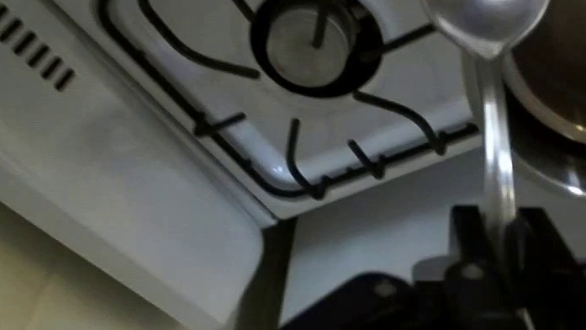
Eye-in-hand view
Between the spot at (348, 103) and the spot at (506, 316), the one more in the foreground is the spot at (506, 316).
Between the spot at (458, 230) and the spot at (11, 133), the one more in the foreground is the spot at (458, 230).
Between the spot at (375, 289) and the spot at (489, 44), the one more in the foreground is the spot at (375, 289).
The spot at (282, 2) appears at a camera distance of 43.1 centimeters.
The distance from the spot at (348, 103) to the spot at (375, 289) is 37.3 centimeters.
